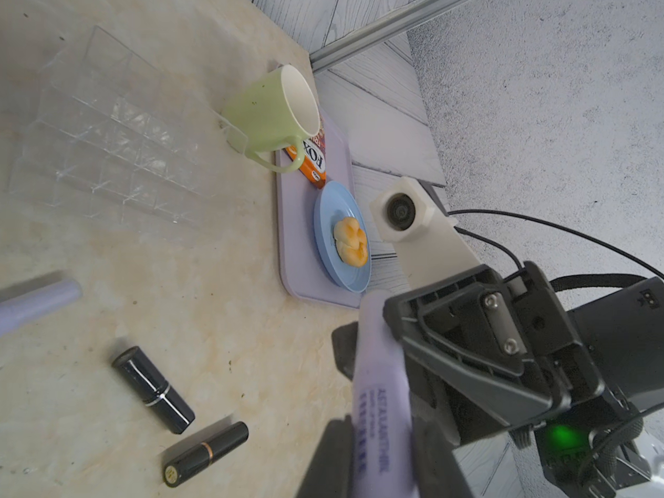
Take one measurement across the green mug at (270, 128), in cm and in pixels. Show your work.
True span ≈ 12.0 cm
Edge pixels: (236, 151), (315, 100)
Apparent span = sqrt((315 - 236)^2 + (151 - 100)^2) = 94 px
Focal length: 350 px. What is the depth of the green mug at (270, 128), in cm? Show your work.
Distance from the camera = focal length * true span / apparent span = 350 * 12.0 / 94 = 44.7 cm
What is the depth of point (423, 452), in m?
0.084
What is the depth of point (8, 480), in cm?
19.9
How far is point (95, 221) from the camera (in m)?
0.276
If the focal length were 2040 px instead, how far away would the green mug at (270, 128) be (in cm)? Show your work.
Distance from the camera = focal length * true span / apparent span = 2040 * 12.0 / 94 = 260.4 cm
